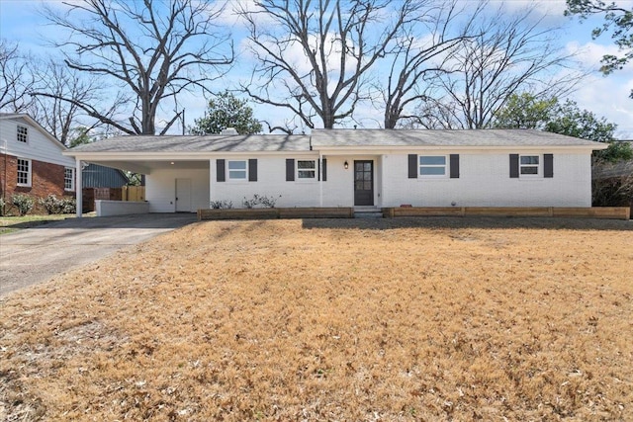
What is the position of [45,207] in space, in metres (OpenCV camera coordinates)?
(-15.34, -0.22, 20.55)

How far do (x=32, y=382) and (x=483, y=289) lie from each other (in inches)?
212

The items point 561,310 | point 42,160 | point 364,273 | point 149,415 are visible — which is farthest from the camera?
point 42,160

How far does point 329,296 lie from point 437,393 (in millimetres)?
2096

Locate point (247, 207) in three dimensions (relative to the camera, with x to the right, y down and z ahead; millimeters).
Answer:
(-2821, -162, 14922)

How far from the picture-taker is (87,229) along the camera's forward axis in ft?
39.9

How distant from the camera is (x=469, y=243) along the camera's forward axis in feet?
28.5

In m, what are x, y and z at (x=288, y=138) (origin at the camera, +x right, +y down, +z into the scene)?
(-1.43, -3.66, 18.42)

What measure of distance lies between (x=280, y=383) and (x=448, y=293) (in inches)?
114

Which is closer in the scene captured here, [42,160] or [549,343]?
[549,343]

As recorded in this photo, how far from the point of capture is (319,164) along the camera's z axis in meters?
14.6

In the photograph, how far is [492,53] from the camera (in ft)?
94.5

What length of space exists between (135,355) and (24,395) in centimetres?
89

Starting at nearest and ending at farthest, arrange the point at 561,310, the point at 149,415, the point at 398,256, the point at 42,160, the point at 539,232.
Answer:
the point at 149,415
the point at 561,310
the point at 398,256
the point at 539,232
the point at 42,160

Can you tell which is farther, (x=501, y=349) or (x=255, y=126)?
(x=255, y=126)

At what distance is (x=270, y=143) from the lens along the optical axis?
16672 millimetres

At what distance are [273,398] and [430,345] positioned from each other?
1.77 metres

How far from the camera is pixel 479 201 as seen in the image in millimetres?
14406

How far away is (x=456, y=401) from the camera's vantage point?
3.12 meters

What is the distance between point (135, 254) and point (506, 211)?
12158mm

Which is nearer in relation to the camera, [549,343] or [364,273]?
[549,343]

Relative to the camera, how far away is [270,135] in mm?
19359

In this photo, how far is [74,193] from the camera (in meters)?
24.3
